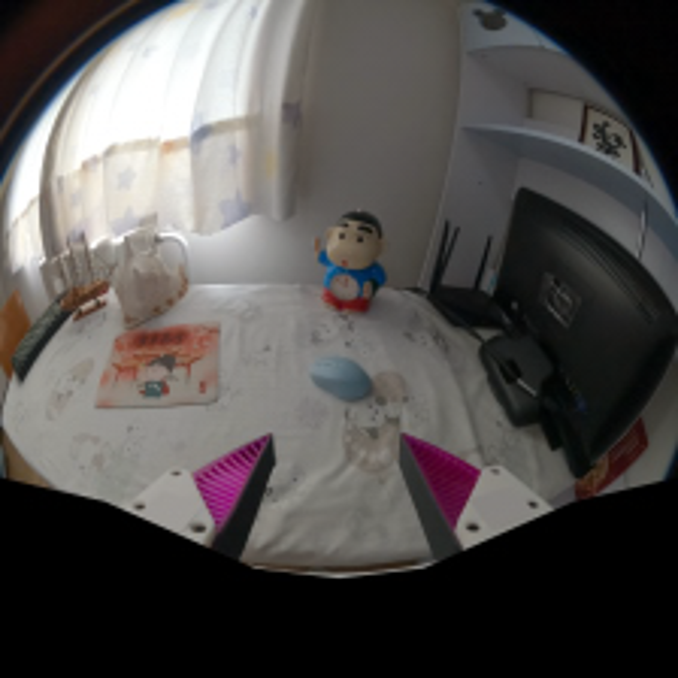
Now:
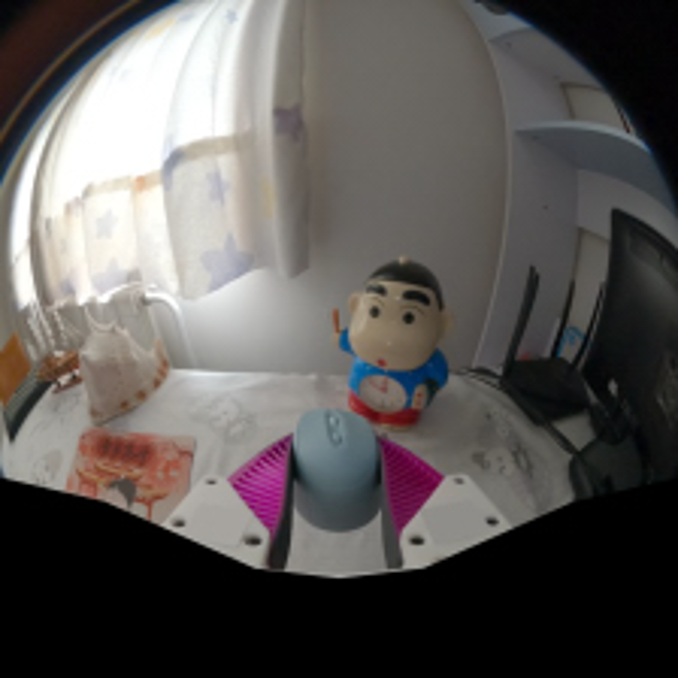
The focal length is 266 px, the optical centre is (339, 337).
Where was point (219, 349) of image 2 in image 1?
[215, 278]
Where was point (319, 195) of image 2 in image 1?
[305, 163]
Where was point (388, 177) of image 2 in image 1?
[358, 154]
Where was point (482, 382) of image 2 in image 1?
[414, 295]
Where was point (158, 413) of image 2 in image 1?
[186, 311]
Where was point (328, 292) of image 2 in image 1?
[306, 233]
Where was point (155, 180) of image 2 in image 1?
[182, 145]
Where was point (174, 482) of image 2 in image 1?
[207, 348]
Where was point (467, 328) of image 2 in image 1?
[411, 266]
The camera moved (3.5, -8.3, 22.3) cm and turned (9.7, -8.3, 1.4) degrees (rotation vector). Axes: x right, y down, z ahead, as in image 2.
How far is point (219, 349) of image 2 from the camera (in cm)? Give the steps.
Same point in image 1: (215, 278)
Lens distortion: too large to triangulate
Depth by eye ≈ 72.2 cm
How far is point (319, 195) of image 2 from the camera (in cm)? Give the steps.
Same point in image 1: (305, 163)
Lens distortion: too large to triangulate
Depth by eye ≈ 51.5 cm
